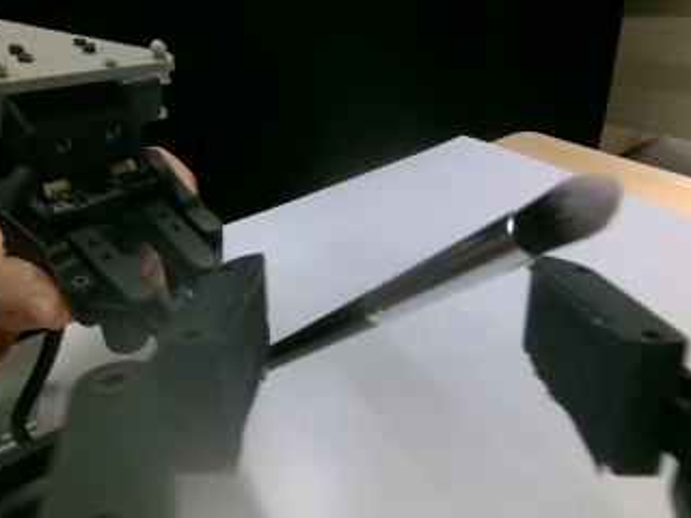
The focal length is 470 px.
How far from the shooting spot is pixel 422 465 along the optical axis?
0.241 meters

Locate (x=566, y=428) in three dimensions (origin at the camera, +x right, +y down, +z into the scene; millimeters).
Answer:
(115, 88, 240)

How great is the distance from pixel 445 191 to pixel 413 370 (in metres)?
0.240

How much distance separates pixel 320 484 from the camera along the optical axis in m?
0.243

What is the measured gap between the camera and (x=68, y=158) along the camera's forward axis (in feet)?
0.586

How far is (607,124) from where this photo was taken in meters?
1.562

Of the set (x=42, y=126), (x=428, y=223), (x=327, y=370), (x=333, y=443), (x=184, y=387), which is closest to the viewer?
(x=184, y=387)

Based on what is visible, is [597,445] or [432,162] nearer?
[597,445]

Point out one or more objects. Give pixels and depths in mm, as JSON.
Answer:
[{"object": "brush", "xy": [439, 277], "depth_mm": 78}]

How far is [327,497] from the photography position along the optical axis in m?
0.237

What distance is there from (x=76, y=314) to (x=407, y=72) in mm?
840

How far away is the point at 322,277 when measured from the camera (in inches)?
15.63

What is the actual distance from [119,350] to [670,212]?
1.366 feet

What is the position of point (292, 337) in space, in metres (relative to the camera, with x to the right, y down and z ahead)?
(-0.013, 0.019, 0.113)

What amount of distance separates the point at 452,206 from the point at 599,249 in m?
0.141

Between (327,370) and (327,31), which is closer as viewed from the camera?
(327,370)

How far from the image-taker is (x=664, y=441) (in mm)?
69

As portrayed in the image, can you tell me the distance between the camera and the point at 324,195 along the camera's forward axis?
532mm
